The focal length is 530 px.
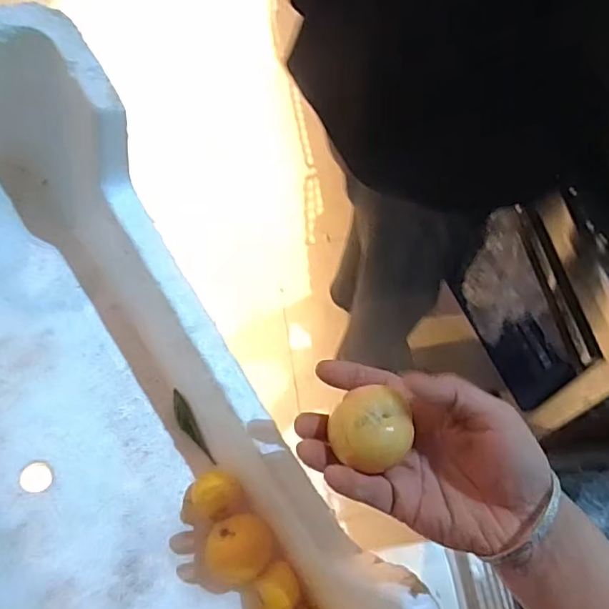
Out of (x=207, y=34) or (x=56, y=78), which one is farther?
(x=207, y=34)

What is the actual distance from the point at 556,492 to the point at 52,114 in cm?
41.5

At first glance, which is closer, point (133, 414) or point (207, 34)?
point (133, 414)

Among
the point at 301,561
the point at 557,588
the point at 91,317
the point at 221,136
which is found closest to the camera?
the point at 557,588

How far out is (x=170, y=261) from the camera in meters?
0.402

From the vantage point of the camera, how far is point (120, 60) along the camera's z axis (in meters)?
1.694

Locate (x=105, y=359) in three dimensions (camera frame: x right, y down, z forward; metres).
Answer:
(-0.164, 0.045, 0.439)

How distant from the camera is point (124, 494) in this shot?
413 millimetres

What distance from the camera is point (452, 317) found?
1475 millimetres

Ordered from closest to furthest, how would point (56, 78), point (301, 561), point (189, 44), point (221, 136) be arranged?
point (56, 78) → point (301, 561) → point (221, 136) → point (189, 44)

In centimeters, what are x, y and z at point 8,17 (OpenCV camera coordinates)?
(-18.7, -18.1, 33.7)

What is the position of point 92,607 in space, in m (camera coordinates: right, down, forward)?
(-0.149, 0.214, 0.376)

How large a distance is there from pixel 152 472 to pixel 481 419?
267mm

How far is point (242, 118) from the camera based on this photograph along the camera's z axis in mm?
1659

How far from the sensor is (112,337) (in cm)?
44.7

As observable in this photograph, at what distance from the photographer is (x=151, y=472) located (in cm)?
42.6

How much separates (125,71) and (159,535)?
1524mm

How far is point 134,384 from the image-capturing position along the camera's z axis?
0.443 metres

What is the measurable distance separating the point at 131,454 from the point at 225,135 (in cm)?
135.9

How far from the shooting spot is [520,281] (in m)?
1.182

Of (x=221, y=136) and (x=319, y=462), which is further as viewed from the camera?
(x=221, y=136)

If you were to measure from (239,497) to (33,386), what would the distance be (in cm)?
18.1

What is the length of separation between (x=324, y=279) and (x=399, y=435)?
127.8 centimetres
